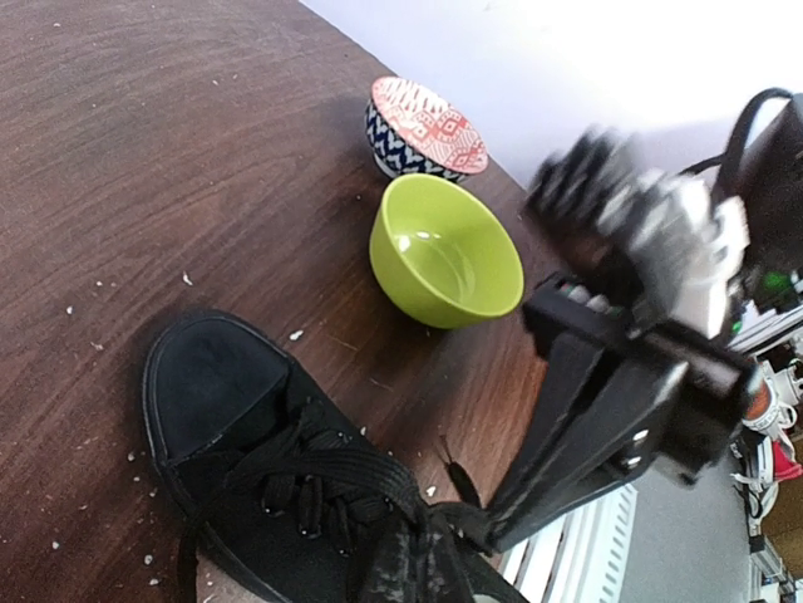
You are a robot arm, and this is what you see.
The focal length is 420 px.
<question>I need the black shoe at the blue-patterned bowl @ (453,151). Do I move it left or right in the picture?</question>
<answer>right</answer>
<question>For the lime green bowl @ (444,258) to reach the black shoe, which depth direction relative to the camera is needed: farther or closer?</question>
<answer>closer</answer>
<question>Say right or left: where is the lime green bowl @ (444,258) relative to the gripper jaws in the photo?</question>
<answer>right</answer>
